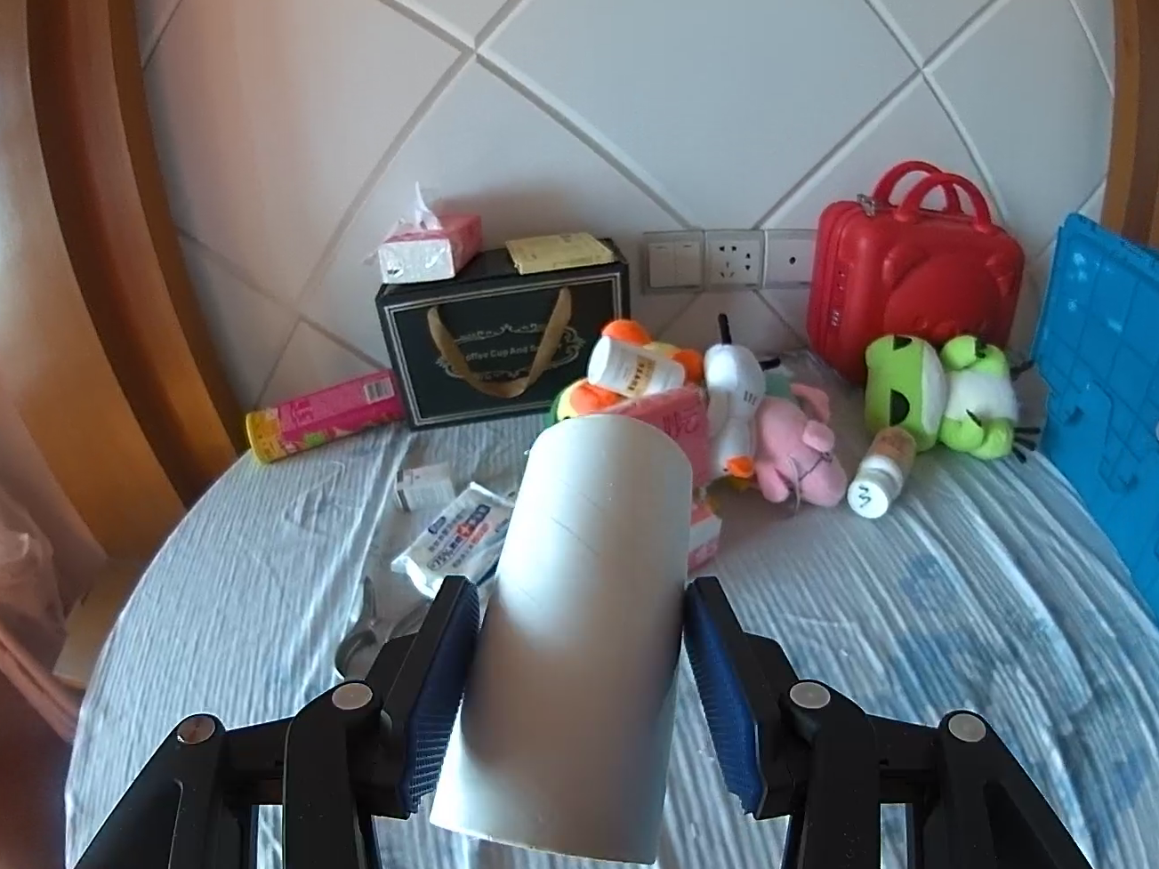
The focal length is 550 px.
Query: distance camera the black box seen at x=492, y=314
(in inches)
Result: 22.8
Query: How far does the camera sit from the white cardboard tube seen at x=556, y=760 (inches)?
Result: 3.3
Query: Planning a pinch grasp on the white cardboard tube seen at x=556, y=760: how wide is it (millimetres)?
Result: 40
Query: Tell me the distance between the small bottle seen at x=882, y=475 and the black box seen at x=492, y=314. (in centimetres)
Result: 43.6
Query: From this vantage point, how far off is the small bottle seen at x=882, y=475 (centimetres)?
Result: 47.3
